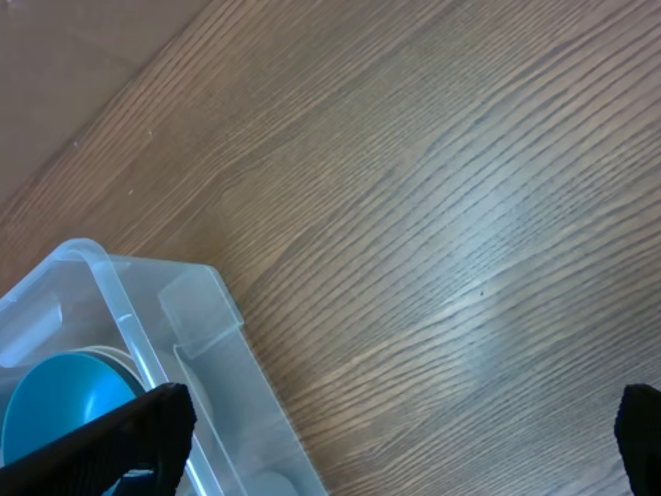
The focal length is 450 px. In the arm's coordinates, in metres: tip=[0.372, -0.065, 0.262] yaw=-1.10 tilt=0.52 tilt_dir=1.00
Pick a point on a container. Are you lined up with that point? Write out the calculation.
Container: pixel (64, 301)
Going straight down, the gripper lands at: (495, 294)
Gap right in the image: about -0.333 m
Gap up in the image: about -0.007 m
Image right, in the arm's axes = (cos(yaw), sin(yaw)) = (cos(-1.10), sin(-1.10)) = (0.454, -0.891)
Image up, in the arm's axes = (-sin(yaw), cos(yaw)) = (0.891, 0.454)
Move = gap right * image right + gap up * image up = -0.333 * (0.454, -0.891) + (-0.007) * (0.891, 0.454) = (-0.157, 0.294) m
New position = tip + move = (0.372, -0.065) + (-0.157, 0.294) = (0.215, 0.229) m
Distance to move = sqrt((-0.157)^2 + 0.294^2) = 0.333 m
Lined up (within 0.02 m)? 0.333 >= 0.02, so no
